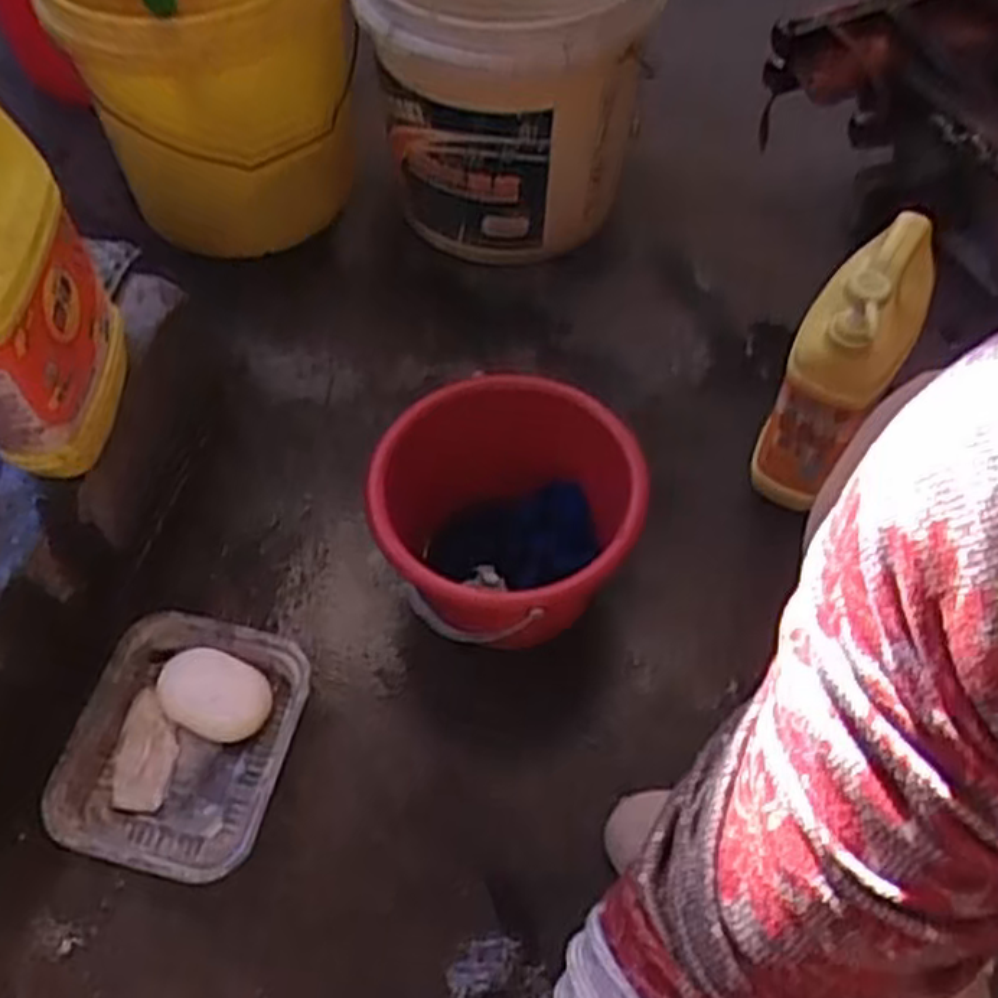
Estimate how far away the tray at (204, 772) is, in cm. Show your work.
Edges: (220, 620), (127, 868)
Actual size ~ 19.1 cm
Size in the image = sqrt((220 - 127)**2 + (868 - 620)**2) = 265 px
Focal length ~ 1050 px
Distance = focal length * actual size / size in the image = 1050 * 19.1 / 265 = 75.7 cm
